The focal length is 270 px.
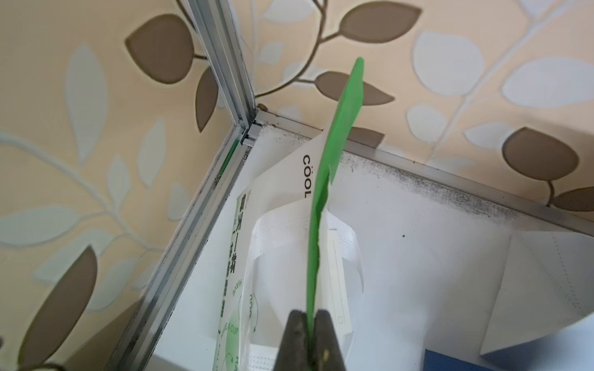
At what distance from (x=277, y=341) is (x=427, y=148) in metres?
0.35

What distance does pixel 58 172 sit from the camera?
0.23 m

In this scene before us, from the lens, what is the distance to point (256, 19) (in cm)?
32.1

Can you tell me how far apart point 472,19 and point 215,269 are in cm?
38.9

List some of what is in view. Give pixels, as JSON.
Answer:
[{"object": "green bag", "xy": [340, 119]}, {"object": "cream receipt", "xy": [337, 275]}]

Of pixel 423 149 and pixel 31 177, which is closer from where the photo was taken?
pixel 31 177

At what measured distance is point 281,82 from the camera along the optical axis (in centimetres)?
40.0

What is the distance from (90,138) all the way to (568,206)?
1.983ft

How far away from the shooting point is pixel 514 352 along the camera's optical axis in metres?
0.28

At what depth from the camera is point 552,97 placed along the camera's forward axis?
25.7cm

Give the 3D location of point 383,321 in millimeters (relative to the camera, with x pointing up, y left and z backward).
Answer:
(-159, -109, -341)

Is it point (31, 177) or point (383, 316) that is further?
point (383, 316)

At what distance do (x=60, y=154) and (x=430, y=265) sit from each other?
1.361 ft

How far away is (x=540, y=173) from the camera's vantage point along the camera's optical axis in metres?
0.35

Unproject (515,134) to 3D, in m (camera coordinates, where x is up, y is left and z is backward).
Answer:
(0.058, -0.265, -0.312)

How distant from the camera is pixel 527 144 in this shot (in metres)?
0.32

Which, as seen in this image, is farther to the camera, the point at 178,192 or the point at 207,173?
the point at 207,173

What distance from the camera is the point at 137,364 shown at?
35.4 centimetres
